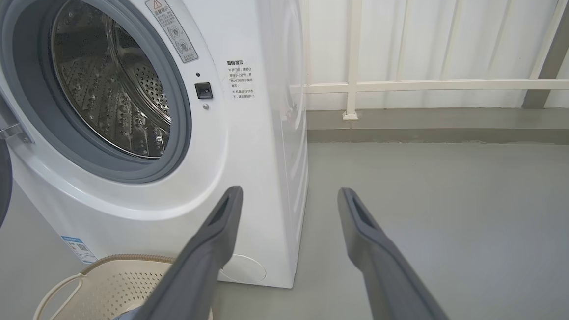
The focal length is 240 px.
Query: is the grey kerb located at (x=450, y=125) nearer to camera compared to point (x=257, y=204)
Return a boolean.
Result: false
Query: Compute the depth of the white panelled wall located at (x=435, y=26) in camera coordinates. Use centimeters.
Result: about 86.2 centimeters
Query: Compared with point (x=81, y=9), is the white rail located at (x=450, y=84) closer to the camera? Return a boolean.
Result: false
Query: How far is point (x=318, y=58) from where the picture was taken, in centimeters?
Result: about 97.6 centimeters
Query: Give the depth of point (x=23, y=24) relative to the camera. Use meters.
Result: about 0.315 meters
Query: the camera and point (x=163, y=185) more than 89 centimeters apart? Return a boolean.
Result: false
